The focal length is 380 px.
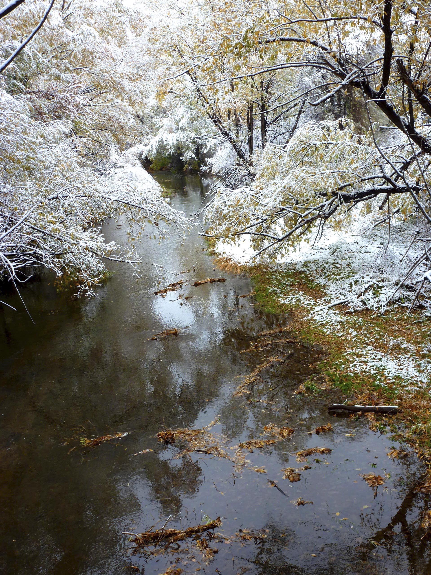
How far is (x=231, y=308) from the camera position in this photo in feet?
25.9

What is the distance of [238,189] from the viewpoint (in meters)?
8.73

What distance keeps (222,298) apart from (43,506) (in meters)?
5.42

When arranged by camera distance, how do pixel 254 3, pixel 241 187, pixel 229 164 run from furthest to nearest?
pixel 229 164, pixel 241 187, pixel 254 3

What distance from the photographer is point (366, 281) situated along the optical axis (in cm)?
729

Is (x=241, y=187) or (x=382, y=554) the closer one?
(x=382, y=554)

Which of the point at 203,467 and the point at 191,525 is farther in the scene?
the point at 203,467

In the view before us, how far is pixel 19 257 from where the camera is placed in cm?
737

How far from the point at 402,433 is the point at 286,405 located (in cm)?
129

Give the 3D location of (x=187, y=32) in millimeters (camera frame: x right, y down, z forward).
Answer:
(-788, -7247, 10883)

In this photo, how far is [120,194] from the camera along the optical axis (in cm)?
707

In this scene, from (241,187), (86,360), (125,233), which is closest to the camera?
(86,360)

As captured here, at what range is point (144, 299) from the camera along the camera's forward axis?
8.86 m

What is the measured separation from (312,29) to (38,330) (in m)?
7.30

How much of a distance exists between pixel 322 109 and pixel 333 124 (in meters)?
5.97

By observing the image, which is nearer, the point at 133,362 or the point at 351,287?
the point at 133,362

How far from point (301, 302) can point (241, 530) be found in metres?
4.95

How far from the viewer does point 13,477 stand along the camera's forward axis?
4.09m

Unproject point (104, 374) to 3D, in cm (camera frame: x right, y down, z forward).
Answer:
(-175, 137, 602)

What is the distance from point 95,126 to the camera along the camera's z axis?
12000 millimetres

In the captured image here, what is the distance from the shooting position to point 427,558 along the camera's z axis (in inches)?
110

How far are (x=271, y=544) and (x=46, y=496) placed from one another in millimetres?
2248

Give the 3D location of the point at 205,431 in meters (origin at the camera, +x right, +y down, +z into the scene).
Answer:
(-0.11, 1.67, 4.44)
